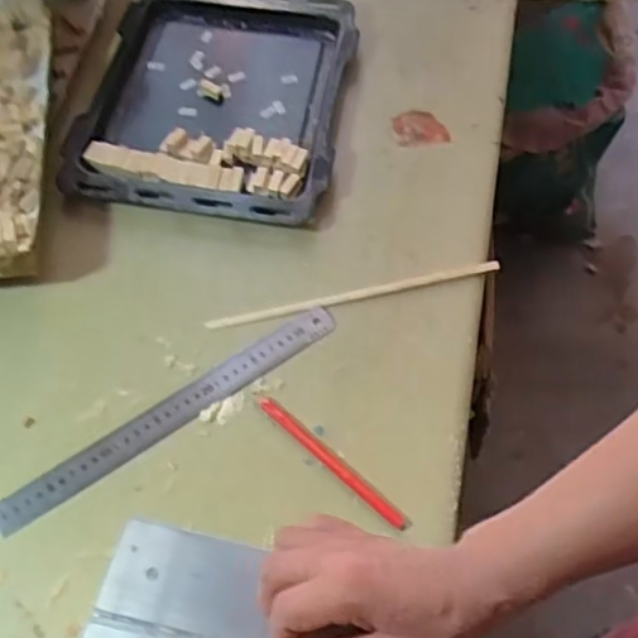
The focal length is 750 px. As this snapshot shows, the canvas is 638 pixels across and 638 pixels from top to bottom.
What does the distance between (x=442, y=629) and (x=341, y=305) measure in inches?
13.92

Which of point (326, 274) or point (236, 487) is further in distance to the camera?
point (326, 274)

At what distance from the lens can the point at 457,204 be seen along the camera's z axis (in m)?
0.795

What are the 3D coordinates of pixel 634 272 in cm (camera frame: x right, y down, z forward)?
(70.5, -10.4, 167.3)

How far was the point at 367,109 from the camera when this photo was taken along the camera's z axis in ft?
2.762

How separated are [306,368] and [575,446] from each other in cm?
93.4

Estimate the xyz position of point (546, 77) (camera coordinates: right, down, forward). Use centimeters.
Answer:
(44.8, -47.5, 147.7)

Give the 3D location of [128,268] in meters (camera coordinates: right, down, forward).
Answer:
(-0.182, -0.048, 0.714)

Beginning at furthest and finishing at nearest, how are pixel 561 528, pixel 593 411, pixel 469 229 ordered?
1. pixel 593 411
2. pixel 469 229
3. pixel 561 528

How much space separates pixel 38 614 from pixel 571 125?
99.9 centimetres

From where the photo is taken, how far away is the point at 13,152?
29.35 inches

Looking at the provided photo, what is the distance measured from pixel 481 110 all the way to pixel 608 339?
894 millimetres

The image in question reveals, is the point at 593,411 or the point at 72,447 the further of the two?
the point at 593,411

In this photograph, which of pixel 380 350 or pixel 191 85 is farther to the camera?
pixel 191 85

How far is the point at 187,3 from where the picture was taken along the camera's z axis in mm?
904

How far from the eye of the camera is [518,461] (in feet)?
4.620

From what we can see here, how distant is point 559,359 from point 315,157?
3.100 feet

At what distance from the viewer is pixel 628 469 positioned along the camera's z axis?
1.266ft

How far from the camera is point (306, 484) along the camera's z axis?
0.613 meters

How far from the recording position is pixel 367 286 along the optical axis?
718 mm

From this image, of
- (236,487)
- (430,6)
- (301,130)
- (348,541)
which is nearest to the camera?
(348,541)

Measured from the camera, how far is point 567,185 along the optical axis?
153.9 cm

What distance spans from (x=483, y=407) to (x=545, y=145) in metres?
0.429
